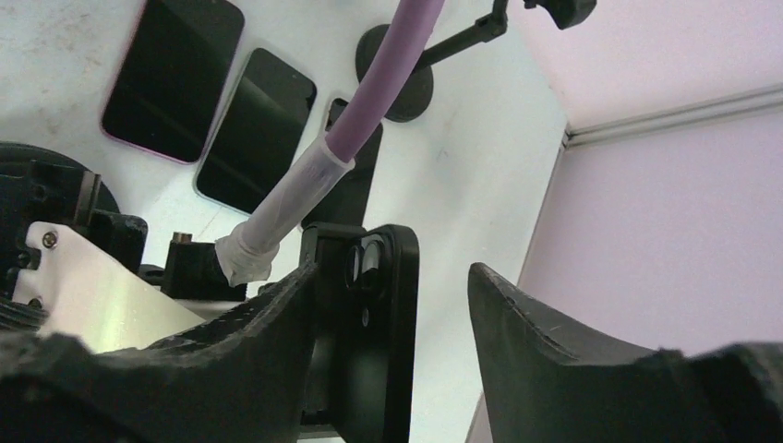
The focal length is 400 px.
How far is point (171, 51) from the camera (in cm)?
30.9
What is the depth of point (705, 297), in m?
0.512
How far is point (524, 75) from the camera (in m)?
0.677
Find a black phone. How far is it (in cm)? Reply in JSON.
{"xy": [248, 159], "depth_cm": 34.6}
